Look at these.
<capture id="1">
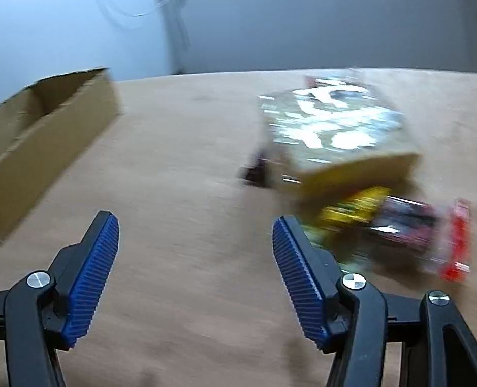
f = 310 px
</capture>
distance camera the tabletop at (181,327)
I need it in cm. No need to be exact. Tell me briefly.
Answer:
16 centimetres from the camera.
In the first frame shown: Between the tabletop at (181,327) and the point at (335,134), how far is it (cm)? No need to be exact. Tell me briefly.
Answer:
It comes to 15 centimetres.
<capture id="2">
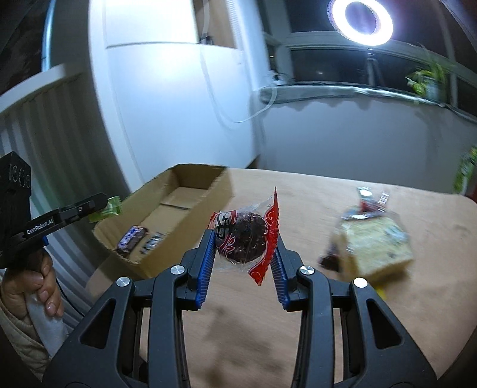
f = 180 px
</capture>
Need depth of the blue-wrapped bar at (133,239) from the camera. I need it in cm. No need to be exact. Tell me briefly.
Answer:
It's about 28 centimetres away.
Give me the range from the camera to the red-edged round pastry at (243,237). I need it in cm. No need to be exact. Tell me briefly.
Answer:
I'd estimate 10 centimetres.
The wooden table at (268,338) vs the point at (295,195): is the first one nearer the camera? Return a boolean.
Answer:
true
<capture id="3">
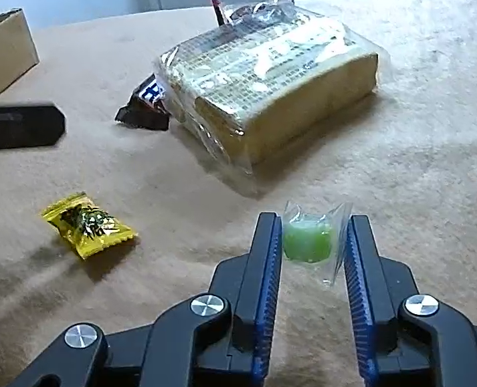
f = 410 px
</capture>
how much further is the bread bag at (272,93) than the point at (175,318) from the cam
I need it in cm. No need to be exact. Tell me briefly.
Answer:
My estimate is 11 centimetres.
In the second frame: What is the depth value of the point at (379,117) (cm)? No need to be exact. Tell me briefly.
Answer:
The camera is 54 centimetres from the point at (379,117).
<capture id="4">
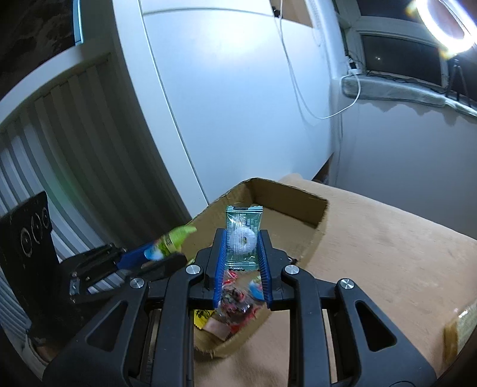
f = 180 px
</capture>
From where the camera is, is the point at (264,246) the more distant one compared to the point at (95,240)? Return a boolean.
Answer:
false
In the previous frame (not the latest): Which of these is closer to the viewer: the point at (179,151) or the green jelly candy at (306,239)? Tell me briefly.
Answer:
It looks like the green jelly candy at (306,239) is nearer.
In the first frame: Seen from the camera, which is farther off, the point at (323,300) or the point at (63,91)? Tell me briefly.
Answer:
I think the point at (63,91).
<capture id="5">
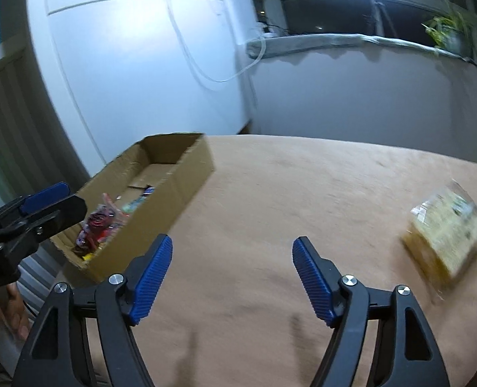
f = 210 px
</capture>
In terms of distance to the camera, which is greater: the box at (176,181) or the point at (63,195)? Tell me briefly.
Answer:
That would be the box at (176,181).
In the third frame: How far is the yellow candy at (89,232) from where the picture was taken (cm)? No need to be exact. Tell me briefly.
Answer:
Around 17 centimetres.
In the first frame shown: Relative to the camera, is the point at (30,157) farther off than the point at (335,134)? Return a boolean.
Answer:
true
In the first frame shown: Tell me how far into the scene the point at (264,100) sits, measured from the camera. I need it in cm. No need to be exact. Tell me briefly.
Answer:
It's 23 centimetres away.
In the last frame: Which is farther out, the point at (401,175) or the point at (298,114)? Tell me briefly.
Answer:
The point at (298,114) is deeper.
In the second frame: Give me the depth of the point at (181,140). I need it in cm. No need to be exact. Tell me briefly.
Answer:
Roughly 46 centimetres.
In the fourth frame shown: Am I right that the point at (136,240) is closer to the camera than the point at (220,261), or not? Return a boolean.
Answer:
false
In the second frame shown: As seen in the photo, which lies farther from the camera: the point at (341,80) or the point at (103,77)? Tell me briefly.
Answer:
The point at (341,80) sits farther back.
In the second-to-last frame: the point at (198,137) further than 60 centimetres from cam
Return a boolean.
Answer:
false
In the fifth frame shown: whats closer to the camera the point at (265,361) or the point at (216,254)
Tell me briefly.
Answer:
The point at (265,361), it seems.
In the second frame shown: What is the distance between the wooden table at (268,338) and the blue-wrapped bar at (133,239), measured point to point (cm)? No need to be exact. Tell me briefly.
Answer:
approx 26 centimetres
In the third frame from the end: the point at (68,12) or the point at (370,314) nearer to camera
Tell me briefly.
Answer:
The closer one is the point at (370,314).
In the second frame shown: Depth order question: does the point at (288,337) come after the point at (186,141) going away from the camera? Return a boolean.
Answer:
false
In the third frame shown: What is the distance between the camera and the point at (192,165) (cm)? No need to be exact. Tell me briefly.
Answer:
It's 21 centimetres away.
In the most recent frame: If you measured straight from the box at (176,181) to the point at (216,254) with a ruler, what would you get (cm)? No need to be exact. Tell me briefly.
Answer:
10 centimetres or so.
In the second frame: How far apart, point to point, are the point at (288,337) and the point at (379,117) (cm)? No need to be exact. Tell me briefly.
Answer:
Best guess: 79 centimetres.
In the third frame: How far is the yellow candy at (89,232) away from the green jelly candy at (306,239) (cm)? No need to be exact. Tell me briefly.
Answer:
I'd say 10 centimetres.
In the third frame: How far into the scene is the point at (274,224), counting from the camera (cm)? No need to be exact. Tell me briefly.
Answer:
Maybe 11 centimetres.
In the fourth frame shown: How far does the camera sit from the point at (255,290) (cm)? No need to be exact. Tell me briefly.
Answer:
Estimated at 21 centimetres.
